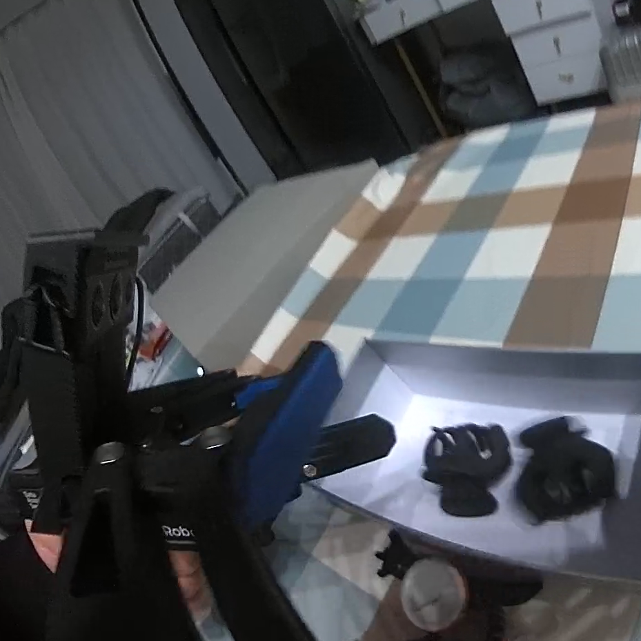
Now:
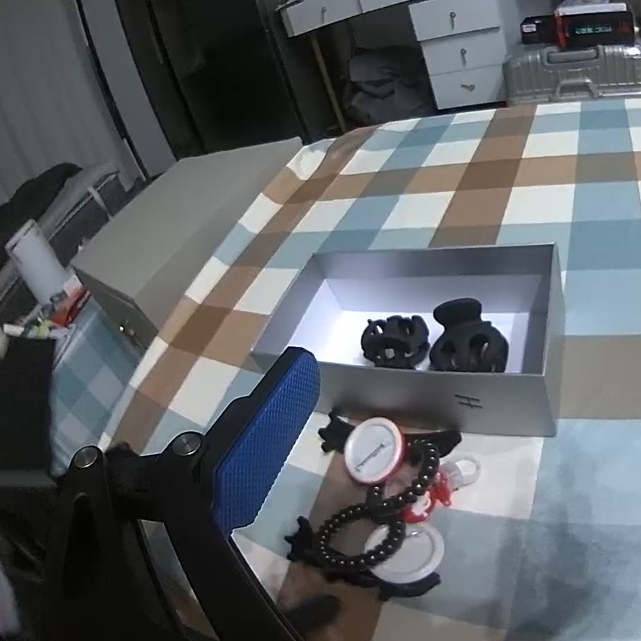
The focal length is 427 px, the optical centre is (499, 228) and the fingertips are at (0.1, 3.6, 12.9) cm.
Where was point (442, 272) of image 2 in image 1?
[530, 372]
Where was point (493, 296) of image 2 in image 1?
[596, 401]
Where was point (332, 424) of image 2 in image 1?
[391, 547]
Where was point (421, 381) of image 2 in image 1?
[495, 540]
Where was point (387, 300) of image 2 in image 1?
[465, 391]
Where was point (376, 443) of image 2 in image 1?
[437, 589]
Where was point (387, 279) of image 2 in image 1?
[462, 372]
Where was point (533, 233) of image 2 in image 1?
out of view
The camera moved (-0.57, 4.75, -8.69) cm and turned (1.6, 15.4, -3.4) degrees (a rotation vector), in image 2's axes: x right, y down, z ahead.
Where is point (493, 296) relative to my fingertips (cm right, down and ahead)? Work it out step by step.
Match in image 1: (596, 401)
Lens distortion: too large to triangulate
Depth by eye ≈ 29.0 cm
Right of the camera = (x − centre x) × depth / focal length = (493 − 499) × 29.0 / 427 = -0.4 cm
Down from the camera = (y − centre y) × depth / focal length = (296 − 228) × 29.0 / 427 = 4.6 cm
Offset = (right, down, depth) − fingertips = (-0.4, 4.6, 29.0) − (0.1, 3.6, 12.9) = (-0.5, 1.0, 16.1) cm
Would the fingertips close on that exact spot? no
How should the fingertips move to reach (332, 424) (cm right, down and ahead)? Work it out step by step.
Match in image 1: (391, 547)
Lens distortion: too large to triangulate
Depth by eye ≈ 23.4 cm
Right of the camera ≈ -10.6 cm
Down from the camera ≈ 12.4 cm
Offset = (right, down, depth) − fingertips = (-10.6, 12.4, 23.4) − (0.1, 3.6, 12.9) = (-10.7, 8.8, 10.5) cm
Would the fingertips close on that exact spot? no
